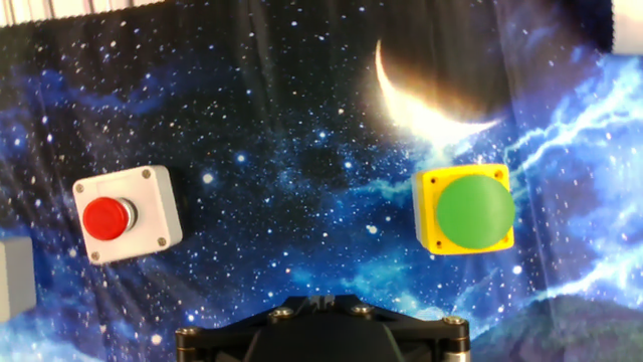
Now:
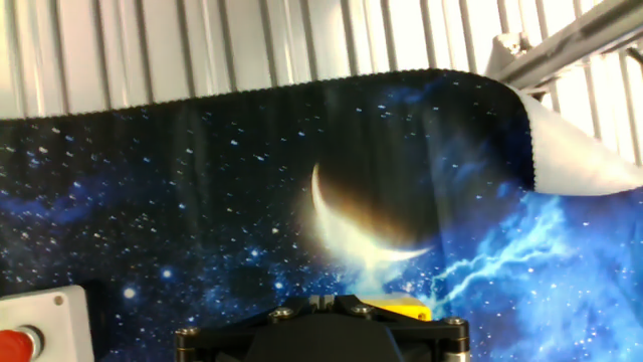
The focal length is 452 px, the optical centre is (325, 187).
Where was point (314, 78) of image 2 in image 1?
out of view
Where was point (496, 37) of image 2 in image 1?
out of view
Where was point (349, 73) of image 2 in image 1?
out of view
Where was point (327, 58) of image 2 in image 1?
out of view
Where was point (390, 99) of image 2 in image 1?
out of view
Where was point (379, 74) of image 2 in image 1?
out of view
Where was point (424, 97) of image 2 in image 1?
out of view
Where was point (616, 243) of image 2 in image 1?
out of view
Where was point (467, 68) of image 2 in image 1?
out of view
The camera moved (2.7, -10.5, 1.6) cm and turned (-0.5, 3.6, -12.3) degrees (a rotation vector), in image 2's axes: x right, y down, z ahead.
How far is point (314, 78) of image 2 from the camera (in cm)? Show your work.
Match in image 1: out of view, so can't triangulate
Estimated depth ≈ 44.9 cm
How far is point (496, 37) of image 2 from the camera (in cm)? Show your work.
Match in image 1: out of view, so can't triangulate
Estimated depth ≈ 45.9 cm
